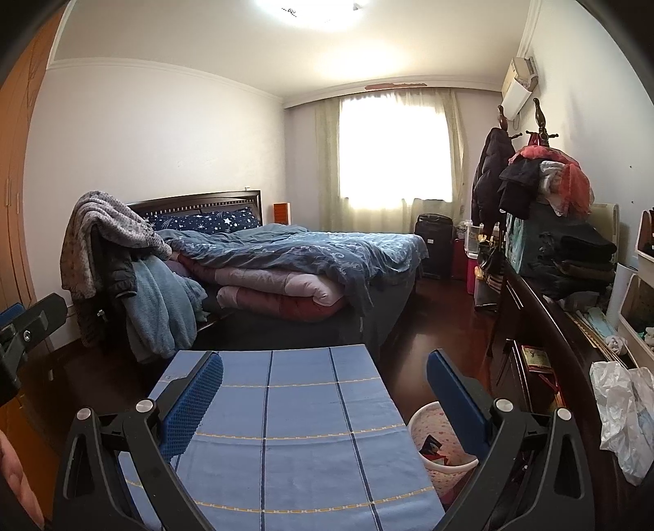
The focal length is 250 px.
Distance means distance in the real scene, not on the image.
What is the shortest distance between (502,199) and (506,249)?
51.0 centimetres

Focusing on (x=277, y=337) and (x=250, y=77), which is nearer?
(x=277, y=337)

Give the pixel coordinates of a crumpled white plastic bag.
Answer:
(621, 408)

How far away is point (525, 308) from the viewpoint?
77.2 cm

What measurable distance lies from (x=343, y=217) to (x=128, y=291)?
121.06 inches

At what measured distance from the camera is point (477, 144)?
229.9cm

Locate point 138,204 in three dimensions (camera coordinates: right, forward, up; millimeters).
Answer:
(-1658, 1730, 691)

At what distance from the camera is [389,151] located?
2.836m

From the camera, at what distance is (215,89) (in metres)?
2.144

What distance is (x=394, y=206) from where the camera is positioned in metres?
3.045

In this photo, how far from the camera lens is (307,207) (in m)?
3.610

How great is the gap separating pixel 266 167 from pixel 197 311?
2871mm

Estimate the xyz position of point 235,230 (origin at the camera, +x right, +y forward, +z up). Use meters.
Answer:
(-0.866, 2.359, 0.503)

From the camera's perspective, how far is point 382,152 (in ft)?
9.482

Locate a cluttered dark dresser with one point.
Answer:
(572, 347)

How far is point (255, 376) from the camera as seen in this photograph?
582 millimetres

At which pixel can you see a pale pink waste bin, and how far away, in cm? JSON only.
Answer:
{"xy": [440, 454], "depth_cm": 58.2}

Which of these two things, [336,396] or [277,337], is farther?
[277,337]

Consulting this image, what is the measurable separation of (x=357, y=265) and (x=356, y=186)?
8.951 feet
